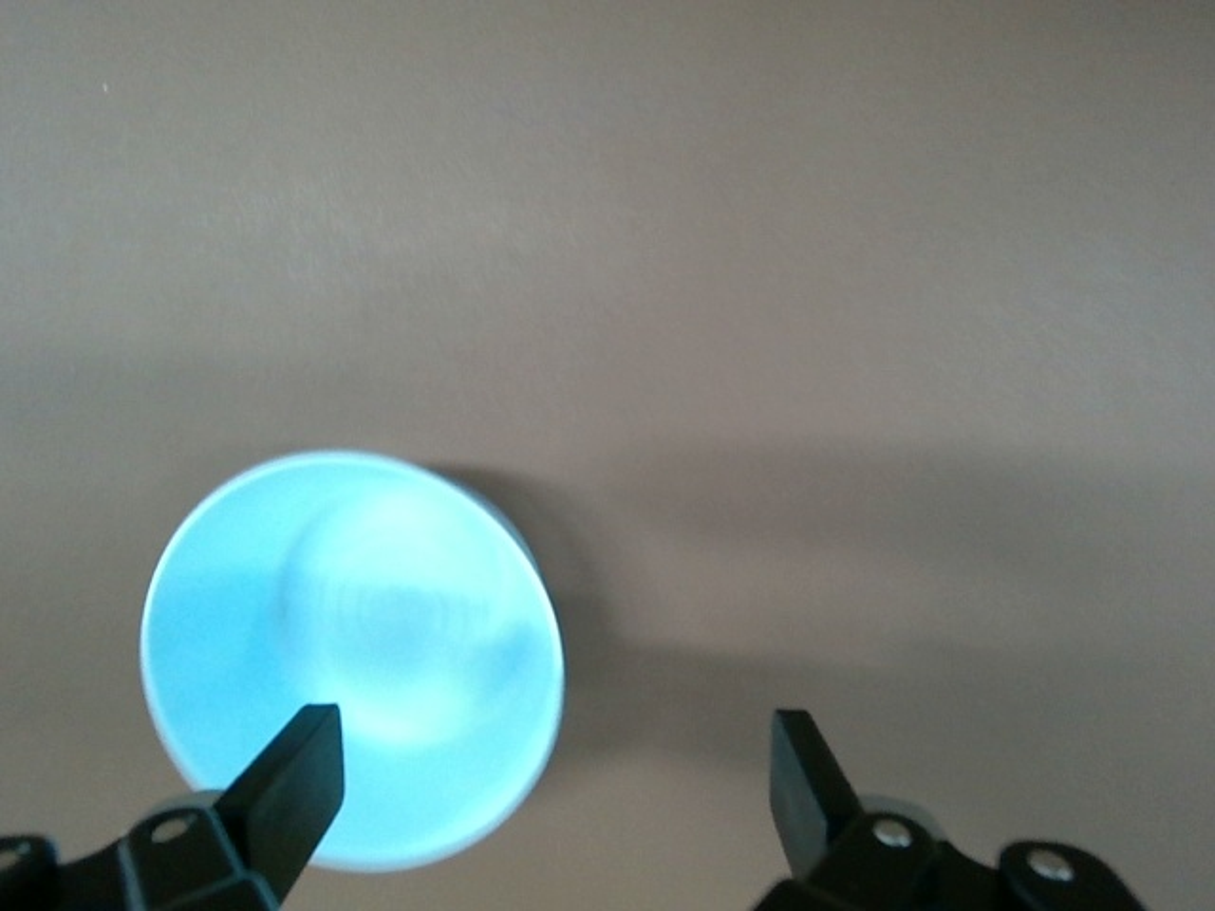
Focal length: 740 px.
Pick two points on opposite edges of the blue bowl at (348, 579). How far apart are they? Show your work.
Physical size ≈ 11.8 cm
Opposite edges: (172, 541), (542, 770)
Apparent size = sqrt((542 - 172)^2 + (770 - 541)^2) = 435 px
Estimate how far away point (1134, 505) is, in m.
0.222
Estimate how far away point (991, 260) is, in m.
0.215
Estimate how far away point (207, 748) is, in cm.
20.8
